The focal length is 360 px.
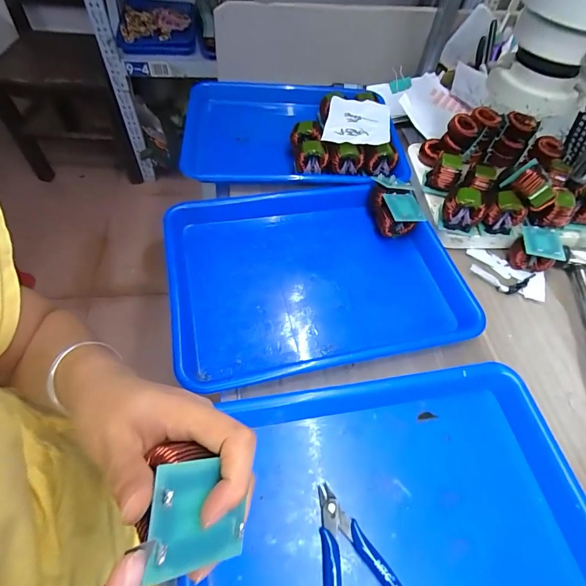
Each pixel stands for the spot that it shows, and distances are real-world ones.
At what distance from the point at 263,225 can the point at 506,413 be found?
1.158 feet

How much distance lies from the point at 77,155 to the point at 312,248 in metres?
1.542

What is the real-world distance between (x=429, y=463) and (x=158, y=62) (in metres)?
1.436

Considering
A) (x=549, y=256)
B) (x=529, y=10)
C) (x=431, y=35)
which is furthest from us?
(x=431, y=35)

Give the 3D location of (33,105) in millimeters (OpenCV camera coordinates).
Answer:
(-1007, -725, 1382)

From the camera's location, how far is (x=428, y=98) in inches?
23.64

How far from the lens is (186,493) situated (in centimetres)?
15.4

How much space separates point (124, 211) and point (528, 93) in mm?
1687

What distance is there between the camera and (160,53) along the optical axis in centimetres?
122.2

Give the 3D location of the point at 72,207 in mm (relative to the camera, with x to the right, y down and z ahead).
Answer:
(-1032, -400, 1670)

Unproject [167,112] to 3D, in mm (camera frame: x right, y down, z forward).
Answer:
(-589, -844, 1671)

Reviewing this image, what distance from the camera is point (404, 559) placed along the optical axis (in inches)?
11.32

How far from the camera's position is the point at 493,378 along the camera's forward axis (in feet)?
1.181

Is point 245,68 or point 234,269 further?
point 245,68

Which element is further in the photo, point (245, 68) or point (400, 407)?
point (245, 68)

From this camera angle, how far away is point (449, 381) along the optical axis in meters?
0.357

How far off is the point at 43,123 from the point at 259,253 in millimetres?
1510

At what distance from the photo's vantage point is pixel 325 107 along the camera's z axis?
58.6 centimetres

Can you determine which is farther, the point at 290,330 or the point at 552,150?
the point at 552,150

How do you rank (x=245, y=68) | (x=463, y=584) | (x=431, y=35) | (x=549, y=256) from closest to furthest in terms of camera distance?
(x=463, y=584) → (x=549, y=256) → (x=431, y=35) → (x=245, y=68)

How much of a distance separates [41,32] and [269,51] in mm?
1400

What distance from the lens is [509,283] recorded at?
0.463 meters

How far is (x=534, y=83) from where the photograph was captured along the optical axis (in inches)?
14.78
